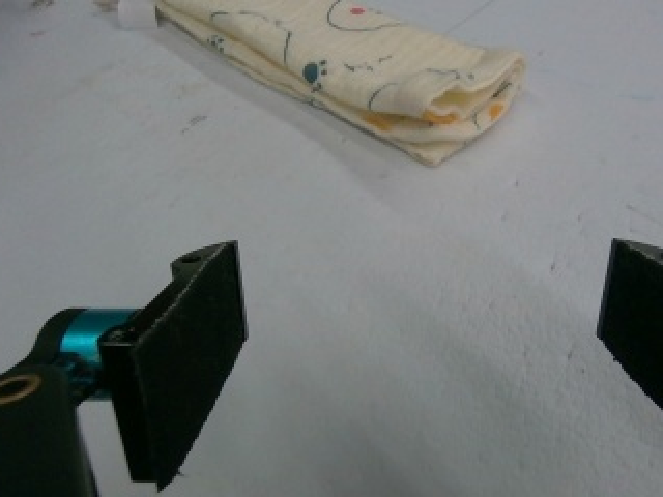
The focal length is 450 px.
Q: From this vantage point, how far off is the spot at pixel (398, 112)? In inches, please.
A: It's 7.2in away.
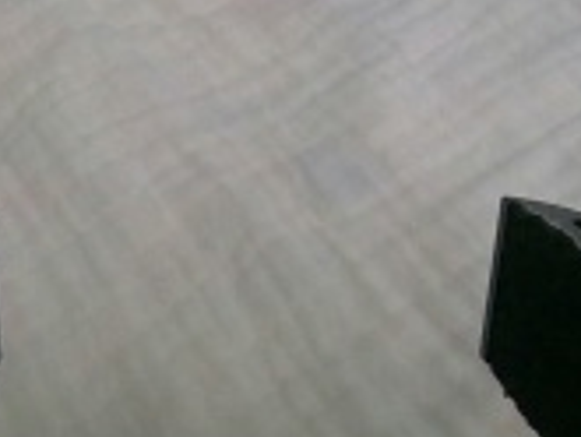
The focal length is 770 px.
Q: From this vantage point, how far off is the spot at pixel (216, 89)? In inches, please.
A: It's 6.8in away.
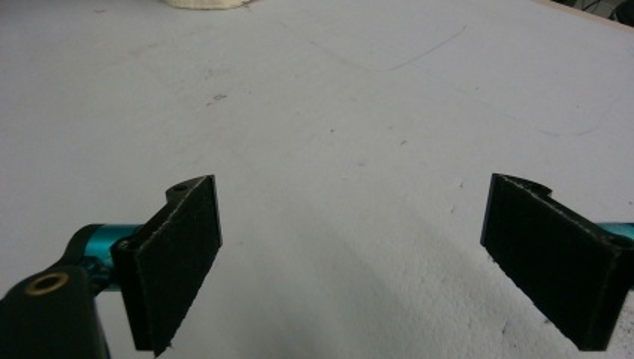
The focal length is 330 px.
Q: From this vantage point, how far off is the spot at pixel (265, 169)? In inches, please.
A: It's 7.1in away.
